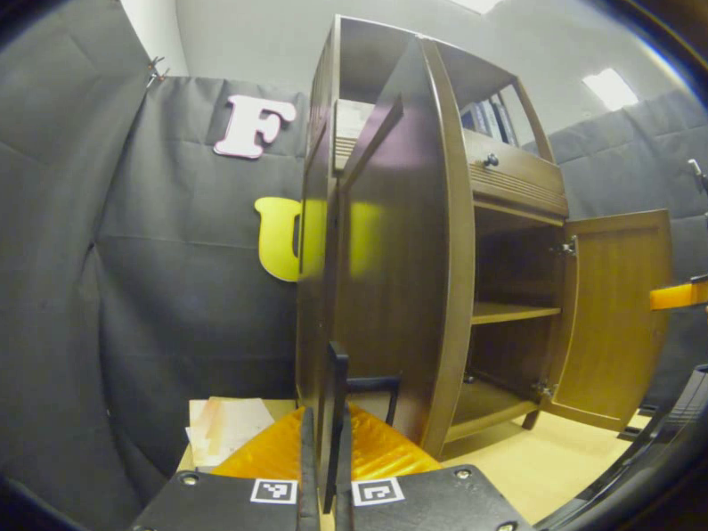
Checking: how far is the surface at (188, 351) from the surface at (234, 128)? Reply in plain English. The straight-line distance between the surface at (188, 351) and the surface at (234, 128) is 87.6 centimetres.
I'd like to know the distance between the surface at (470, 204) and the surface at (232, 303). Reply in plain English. The surface at (470, 204) and the surface at (232, 303) are 81.1 centimetres apart.
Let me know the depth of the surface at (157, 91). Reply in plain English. Measured from the camera, the surface at (157, 91) is 69.6 centimetres away.
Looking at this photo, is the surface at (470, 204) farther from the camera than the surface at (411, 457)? Yes
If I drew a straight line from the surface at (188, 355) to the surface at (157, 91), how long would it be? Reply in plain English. From the surface at (188, 355) to the surface at (157, 91) it is 111.0 centimetres.
